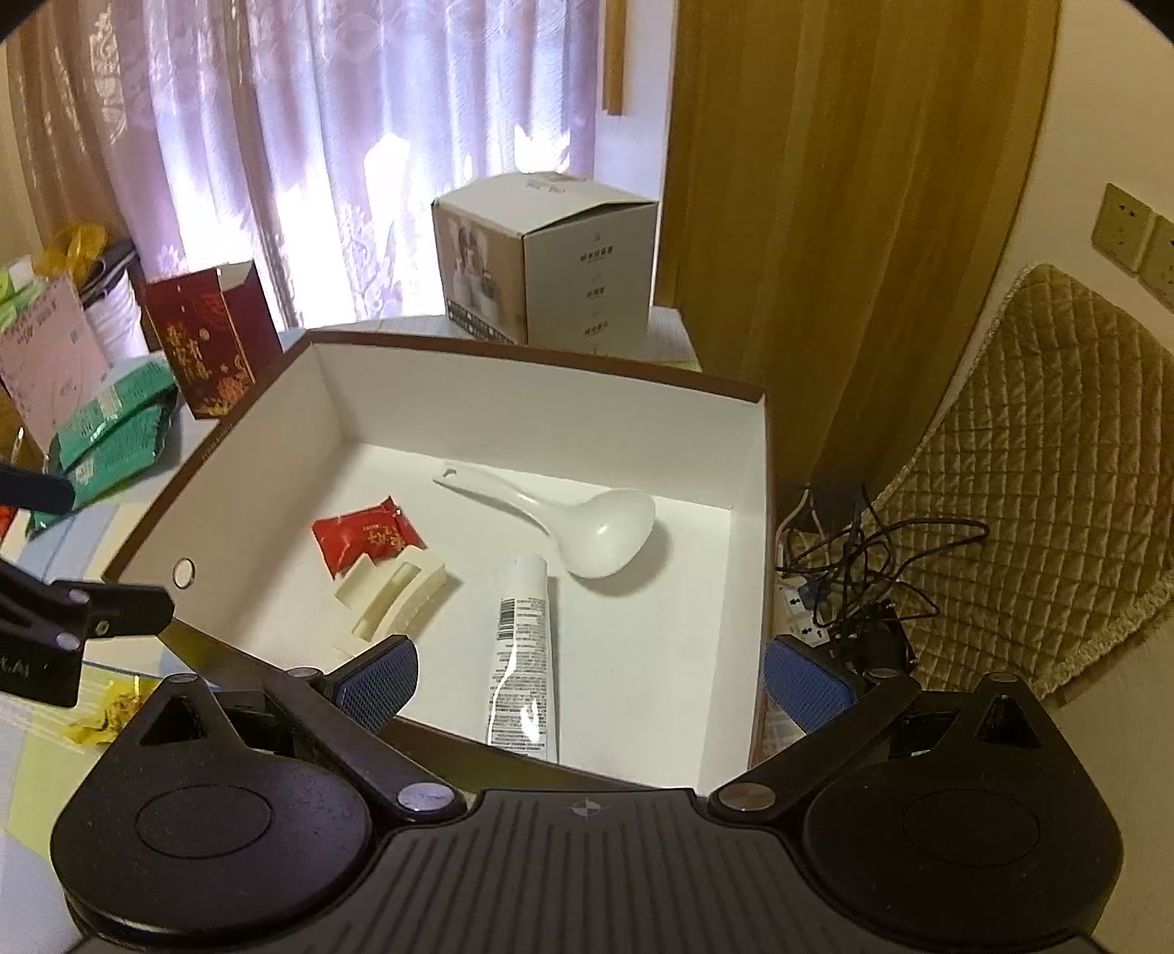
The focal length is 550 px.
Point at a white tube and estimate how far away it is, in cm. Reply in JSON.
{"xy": [523, 646], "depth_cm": 31.4}
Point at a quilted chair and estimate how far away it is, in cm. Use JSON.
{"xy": [1028, 470], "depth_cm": 50.6}
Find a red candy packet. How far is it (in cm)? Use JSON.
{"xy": [367, 539], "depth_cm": 35.7}
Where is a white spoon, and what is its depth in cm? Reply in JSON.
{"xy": [580, 521], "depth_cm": 38.6}
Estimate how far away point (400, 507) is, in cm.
41.1
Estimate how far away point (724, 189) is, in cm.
51.7
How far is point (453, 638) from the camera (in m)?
0.338
